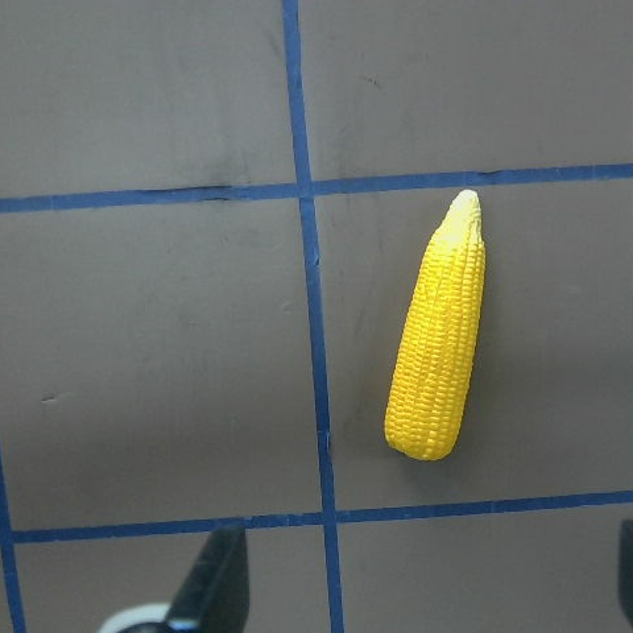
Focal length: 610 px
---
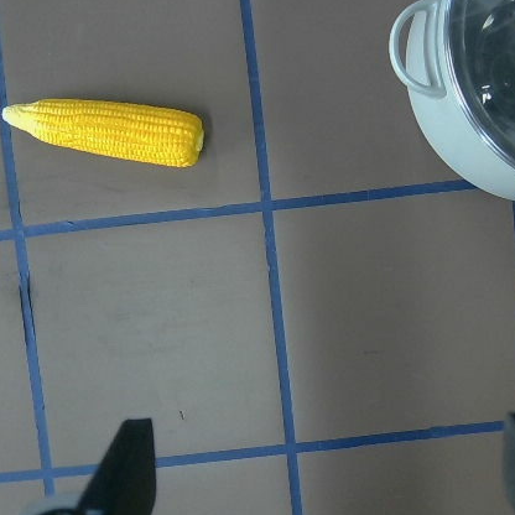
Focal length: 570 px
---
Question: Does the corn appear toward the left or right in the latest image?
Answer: left

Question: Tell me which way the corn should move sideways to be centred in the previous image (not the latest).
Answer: left

